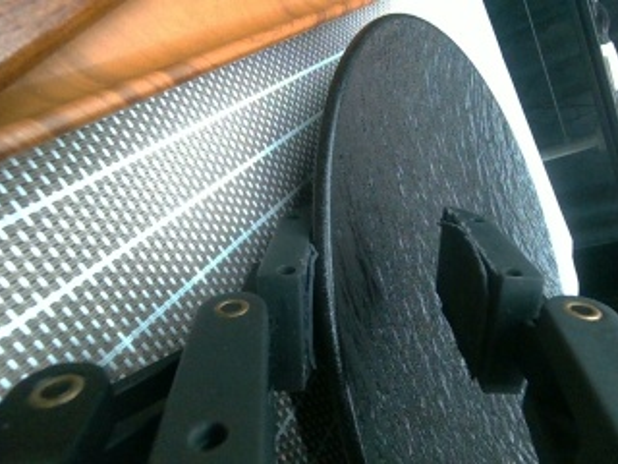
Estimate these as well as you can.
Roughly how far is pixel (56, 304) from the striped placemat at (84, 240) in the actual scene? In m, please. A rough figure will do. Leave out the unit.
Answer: 0.01
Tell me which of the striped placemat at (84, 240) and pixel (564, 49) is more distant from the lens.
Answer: pixel (564, 49)
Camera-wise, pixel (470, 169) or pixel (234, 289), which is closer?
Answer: pixel (234, 289)
